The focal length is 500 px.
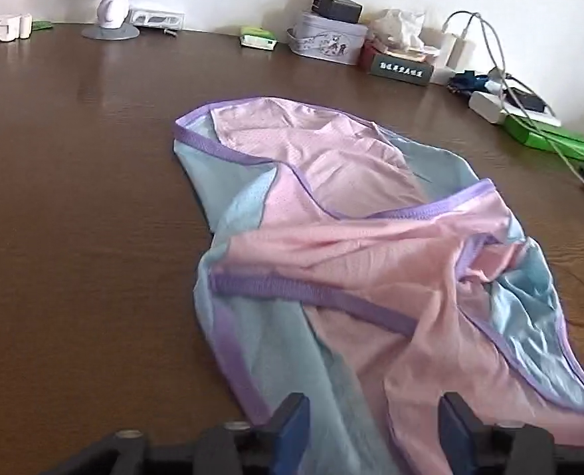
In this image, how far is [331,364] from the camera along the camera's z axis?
0.23 m

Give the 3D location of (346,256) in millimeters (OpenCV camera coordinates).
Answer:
(31, 11, 281)

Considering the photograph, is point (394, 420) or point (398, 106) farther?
point (398, 106)

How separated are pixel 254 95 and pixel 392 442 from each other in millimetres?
406

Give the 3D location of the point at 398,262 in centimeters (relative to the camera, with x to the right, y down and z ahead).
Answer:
(6.4, 1.5, 29.5)

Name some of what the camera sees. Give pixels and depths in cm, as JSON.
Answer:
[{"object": "green power strip", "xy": [550, 135], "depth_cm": 61.9}, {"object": "dark wooden table", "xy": [12, 231], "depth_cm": 26.6}, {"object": "tin box", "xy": [327, 38], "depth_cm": 69.1}]

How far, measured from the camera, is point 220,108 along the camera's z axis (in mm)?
467

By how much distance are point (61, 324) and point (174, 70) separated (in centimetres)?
39.3

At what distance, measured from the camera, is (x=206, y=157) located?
0.38 m

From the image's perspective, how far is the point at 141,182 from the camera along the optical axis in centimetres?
33.5

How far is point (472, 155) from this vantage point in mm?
529

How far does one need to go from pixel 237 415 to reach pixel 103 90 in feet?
1.23

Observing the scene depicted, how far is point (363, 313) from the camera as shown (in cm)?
25.9

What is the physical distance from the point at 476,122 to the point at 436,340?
480 mm

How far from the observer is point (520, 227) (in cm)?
41.0

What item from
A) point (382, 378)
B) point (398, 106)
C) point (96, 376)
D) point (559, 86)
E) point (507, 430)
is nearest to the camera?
point (507, 430)

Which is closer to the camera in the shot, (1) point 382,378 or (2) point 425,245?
(1) point 382,378

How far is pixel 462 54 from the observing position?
2.467ft
